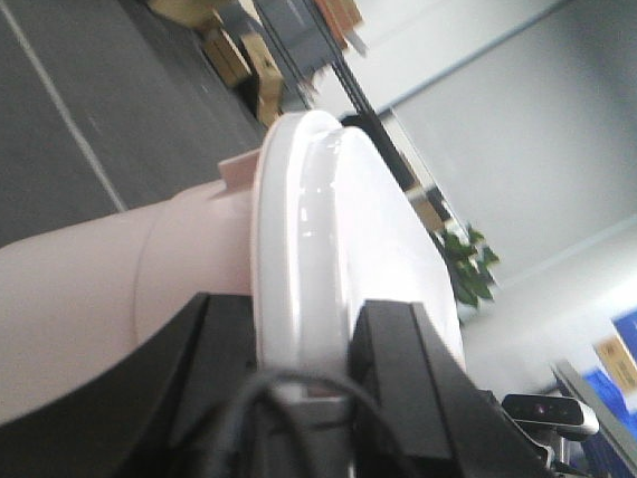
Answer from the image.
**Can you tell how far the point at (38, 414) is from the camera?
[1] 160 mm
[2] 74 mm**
2

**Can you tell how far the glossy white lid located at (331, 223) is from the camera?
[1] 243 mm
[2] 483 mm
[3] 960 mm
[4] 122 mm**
4

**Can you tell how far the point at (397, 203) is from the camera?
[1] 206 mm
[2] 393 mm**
1

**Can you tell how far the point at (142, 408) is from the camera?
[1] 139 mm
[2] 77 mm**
2

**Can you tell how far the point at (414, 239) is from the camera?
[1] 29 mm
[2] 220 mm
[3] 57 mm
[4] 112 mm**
2

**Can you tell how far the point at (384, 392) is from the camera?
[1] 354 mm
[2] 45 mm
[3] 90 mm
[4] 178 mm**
3

